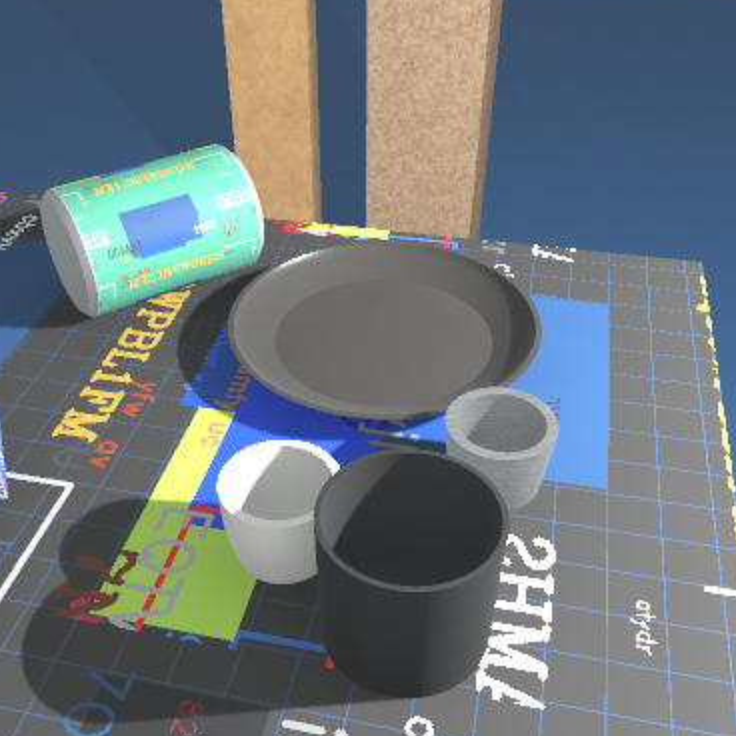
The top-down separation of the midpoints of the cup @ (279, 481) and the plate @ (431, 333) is 156 millimeters.
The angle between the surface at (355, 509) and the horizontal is 89°.
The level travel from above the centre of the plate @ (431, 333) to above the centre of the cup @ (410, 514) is 190 millimeters.
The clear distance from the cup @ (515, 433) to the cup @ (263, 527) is 54 millimeters.
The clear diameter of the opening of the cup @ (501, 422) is 40 millimeters.
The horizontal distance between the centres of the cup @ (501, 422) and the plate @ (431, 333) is 118 millimeters.
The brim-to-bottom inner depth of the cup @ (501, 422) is 26 millimeters.
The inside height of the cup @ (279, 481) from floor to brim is 36 millimeters.
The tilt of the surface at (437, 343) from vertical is 90°.
